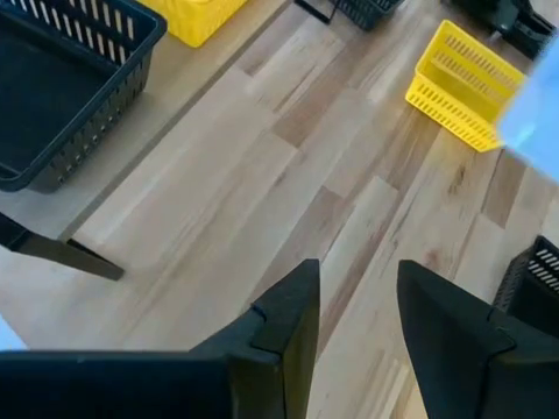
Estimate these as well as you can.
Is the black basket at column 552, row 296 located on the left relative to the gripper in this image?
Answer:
nope
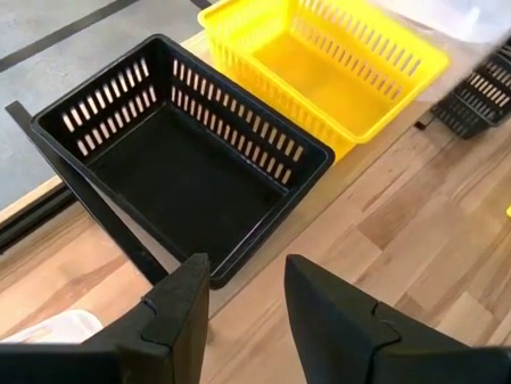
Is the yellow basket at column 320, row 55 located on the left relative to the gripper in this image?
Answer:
nope
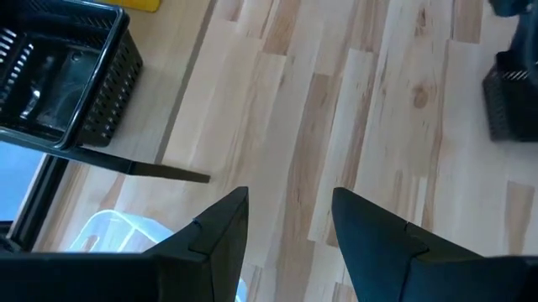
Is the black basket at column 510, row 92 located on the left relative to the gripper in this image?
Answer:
nope
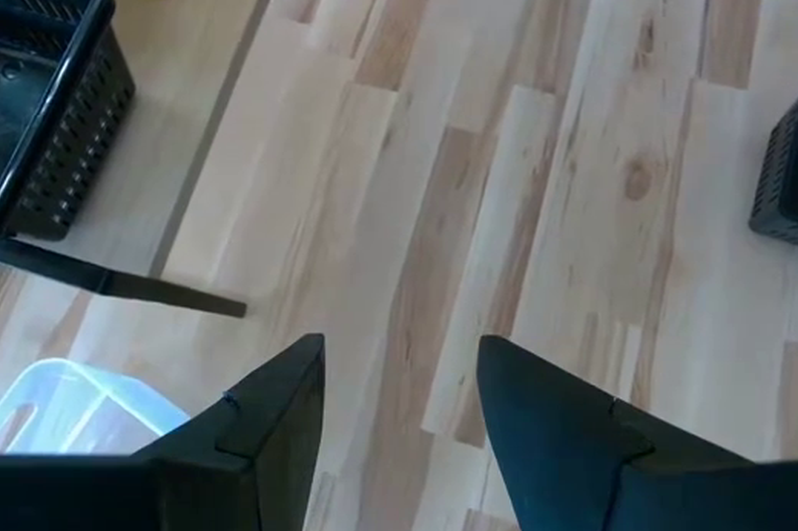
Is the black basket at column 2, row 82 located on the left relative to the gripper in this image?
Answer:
yep
